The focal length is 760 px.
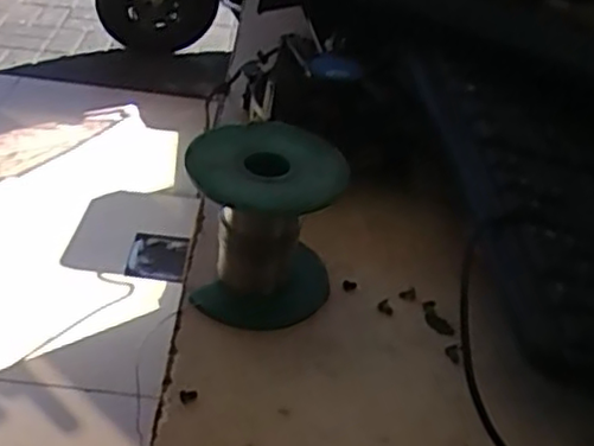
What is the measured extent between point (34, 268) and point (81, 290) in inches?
3.67

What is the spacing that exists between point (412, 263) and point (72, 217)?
1.238 meters

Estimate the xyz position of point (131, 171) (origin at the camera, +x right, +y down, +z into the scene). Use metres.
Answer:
(-0.370, -0.115, 1.682)

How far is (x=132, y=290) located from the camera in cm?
138.8

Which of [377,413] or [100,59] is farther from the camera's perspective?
[100,59]

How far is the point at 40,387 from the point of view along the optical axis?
47.70 inches

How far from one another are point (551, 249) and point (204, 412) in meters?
0.160

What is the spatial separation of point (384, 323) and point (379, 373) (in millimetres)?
31

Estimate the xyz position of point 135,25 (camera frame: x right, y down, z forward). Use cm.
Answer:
(-43.0, -52.6, 201.0)

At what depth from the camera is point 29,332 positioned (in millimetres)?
1258

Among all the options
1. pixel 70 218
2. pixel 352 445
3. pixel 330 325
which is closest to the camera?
pixel 352 445

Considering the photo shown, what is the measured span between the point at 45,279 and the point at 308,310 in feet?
3.649

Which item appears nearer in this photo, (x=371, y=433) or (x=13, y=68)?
(x=371, y=433)

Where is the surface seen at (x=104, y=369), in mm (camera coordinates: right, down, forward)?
(-320, 244, 1255)

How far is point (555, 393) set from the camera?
1.062 feet

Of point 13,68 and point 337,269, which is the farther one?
point 13,68

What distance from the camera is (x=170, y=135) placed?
5.928ft

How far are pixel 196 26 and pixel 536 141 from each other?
68.69 inches

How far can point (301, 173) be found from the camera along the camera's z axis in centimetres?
31.7

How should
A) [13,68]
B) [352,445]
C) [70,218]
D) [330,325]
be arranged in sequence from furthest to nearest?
[13,68] > [70,218] > [330,325] > [352,445]

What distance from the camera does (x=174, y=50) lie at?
6.929 feet

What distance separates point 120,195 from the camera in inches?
62.81

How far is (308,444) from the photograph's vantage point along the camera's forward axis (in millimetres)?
289
